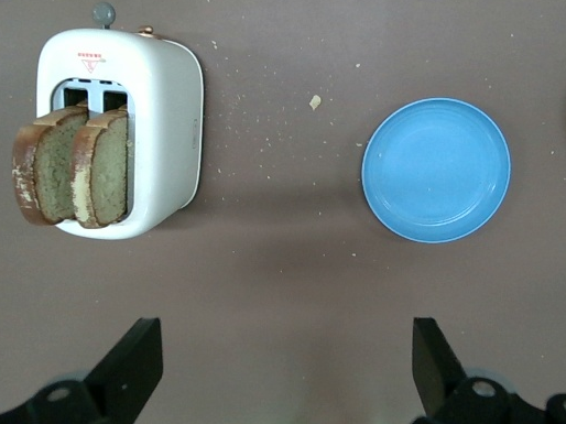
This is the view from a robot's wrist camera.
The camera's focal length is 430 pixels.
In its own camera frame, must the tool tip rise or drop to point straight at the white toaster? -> Up
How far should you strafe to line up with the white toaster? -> Left 16.3 cm
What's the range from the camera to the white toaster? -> 42.8 cm
